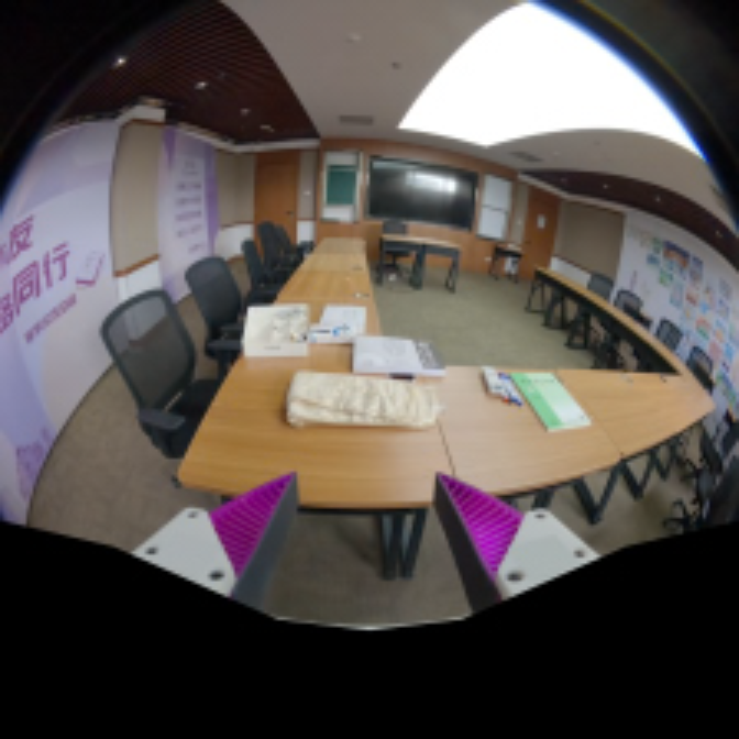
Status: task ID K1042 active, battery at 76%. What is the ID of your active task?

It's K1042.

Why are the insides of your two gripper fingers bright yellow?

They aren't yellow; the insides of my gripper fingers are purple-magenta.

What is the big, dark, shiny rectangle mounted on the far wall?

It looks like a large display screen.

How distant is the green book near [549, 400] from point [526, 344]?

2.577 m

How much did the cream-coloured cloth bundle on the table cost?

I can't tell from the photo.

